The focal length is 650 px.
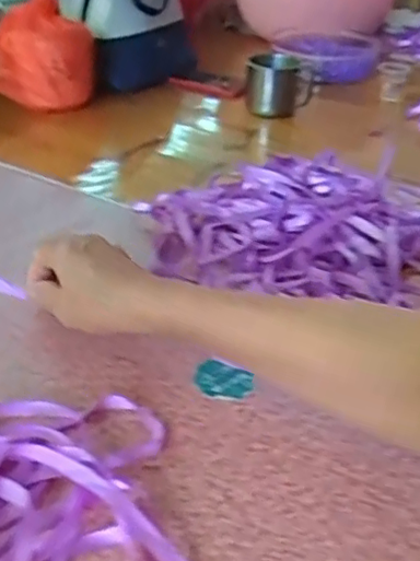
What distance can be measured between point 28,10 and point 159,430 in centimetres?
73.5

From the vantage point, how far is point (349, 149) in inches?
38.87

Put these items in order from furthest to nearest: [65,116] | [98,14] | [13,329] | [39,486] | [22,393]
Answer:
[98,14] → [65,116] → [13,329] → [22,393] → [39,486]

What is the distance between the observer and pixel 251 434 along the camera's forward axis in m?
0.441

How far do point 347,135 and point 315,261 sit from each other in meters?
0.428

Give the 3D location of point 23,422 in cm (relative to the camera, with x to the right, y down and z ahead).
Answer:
(-12.3, 9.4, 43.0)

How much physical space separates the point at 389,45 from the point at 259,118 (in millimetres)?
449

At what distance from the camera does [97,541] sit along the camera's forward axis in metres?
0.368

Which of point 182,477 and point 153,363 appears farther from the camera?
point 153,363

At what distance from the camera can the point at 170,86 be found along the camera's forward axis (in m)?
1.067

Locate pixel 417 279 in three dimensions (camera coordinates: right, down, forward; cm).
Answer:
(19.0, -0.1, 59.6)

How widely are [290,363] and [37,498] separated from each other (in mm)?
171

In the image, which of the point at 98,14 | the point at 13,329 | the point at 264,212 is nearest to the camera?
the point at 13,329

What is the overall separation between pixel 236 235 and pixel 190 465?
0.899 feet

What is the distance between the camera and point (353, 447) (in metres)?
0.432

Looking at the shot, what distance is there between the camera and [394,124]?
917 mm

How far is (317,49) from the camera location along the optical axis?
1113 millimetres

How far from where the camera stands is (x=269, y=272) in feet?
1.894

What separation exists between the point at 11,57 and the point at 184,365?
2.103 feet

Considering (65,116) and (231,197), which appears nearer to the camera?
(231,197)

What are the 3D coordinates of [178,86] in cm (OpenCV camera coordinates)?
(-5.2, -32.0, 106.0)

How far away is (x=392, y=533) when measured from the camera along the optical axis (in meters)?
0.380
